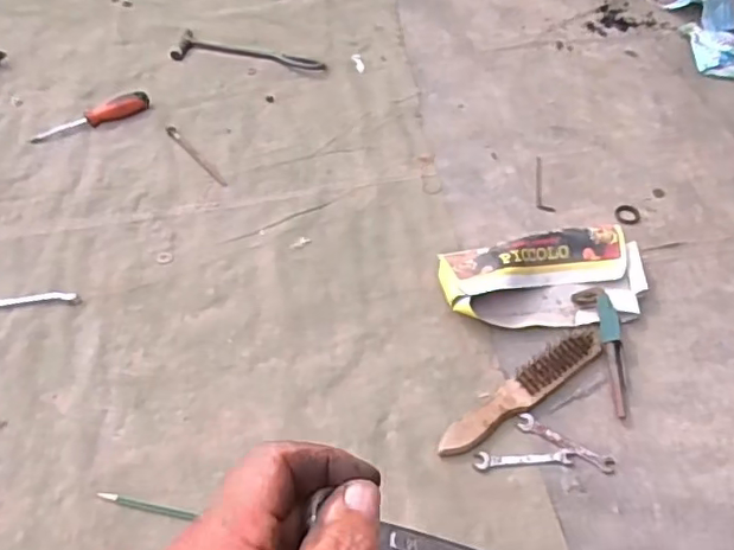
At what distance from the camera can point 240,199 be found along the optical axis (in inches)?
41.10

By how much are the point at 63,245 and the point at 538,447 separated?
730mm

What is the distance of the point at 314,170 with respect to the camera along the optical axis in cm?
106.6

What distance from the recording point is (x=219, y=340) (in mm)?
894

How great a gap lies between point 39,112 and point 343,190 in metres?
0.553

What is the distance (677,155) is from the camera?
43.29 inches

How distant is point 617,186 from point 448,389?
0.453 metres

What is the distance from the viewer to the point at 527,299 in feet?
3.041

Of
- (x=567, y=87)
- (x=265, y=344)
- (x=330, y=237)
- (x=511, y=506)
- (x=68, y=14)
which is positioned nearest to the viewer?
(x=511, y=506)

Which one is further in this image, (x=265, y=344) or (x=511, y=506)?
(x=265, y=344)

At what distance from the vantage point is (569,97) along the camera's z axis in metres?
1.171

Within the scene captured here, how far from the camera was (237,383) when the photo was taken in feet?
2.819

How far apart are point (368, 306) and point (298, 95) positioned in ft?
1.470

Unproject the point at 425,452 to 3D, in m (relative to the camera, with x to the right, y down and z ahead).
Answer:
(0.069, 0.211, 0.790)

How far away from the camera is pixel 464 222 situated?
1.014 metres

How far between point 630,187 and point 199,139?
70.0 centimetres

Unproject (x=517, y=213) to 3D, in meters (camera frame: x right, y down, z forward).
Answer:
(0.227, -0.092, 1.002)

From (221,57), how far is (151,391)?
0.662 m

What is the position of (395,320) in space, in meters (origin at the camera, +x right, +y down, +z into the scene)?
(0.039, 0.063, 0.913)

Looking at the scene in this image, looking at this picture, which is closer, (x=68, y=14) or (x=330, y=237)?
(x=330, y=237)

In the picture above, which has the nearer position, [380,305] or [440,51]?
[380,305]

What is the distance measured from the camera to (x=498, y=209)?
1.013m

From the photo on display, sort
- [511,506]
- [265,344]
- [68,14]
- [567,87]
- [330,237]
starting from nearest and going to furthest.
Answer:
[511,506], [265,344], [330,237], [567,87], [68,14]
